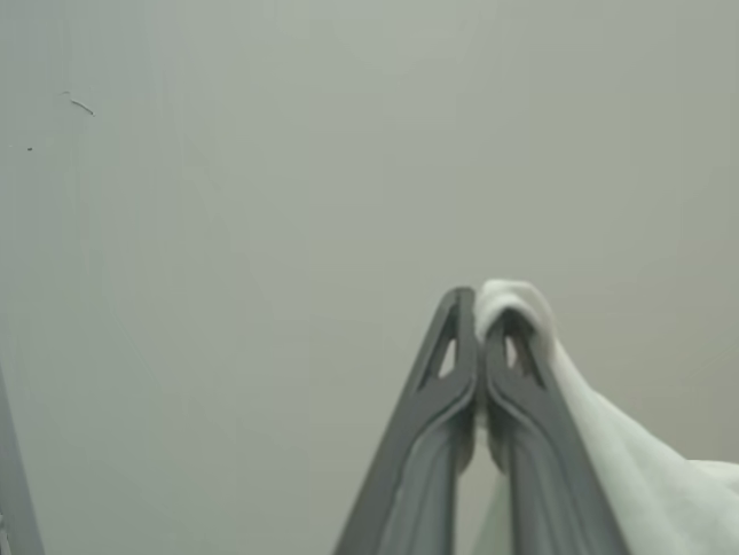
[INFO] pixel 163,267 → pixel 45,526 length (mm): 239
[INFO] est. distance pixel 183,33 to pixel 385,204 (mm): 211
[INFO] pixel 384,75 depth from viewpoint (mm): 453
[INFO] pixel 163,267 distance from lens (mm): 473
